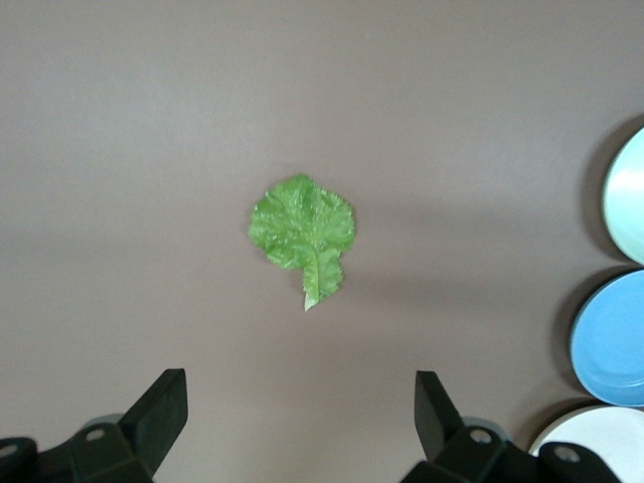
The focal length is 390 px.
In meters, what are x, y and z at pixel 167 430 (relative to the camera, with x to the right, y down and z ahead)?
(-0.055, 0.064, 0.134)

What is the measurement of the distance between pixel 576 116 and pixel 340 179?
0.994 feet

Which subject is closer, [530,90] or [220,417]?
[530,90]

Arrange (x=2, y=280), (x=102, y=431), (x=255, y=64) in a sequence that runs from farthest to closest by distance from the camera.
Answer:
(x=2, y=280), (x=255, y=64), (x=102, y=431)

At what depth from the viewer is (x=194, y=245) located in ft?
1.62

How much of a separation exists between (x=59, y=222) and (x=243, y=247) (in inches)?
9.05

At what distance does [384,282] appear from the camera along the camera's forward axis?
0.51 m

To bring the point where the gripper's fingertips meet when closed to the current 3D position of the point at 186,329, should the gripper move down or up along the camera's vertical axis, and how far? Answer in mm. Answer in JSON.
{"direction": "down", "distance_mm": 49}

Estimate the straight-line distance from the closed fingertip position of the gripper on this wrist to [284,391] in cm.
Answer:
40.2

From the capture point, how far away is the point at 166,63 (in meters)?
0.45

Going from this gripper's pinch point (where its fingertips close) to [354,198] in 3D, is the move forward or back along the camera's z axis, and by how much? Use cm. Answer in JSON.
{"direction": "forward", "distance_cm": 32.6}

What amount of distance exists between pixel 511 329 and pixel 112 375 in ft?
1.80

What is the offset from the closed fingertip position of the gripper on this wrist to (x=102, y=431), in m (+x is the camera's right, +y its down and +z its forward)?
(-0.051, -0.011, -0.058)

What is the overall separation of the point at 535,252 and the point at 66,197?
602mm

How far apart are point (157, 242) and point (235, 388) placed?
0.737 feet

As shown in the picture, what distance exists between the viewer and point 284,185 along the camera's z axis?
0.48 meters

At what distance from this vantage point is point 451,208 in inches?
19.56

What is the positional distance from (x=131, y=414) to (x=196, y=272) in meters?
0.40

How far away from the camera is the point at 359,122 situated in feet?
1.55

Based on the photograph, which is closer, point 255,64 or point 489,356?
point 255,64

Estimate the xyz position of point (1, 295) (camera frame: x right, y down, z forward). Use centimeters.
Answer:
(-41.8, 6.4, 49.9)

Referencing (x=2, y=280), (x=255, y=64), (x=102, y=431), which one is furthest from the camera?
(x=2, y=280)

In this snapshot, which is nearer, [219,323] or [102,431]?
[102,431]

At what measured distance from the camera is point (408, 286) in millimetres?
515

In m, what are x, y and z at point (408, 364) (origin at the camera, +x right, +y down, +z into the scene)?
(0.114, 0.164, 0.536)

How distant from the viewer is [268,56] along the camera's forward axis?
0.46m

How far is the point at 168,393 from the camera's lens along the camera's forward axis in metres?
0.14
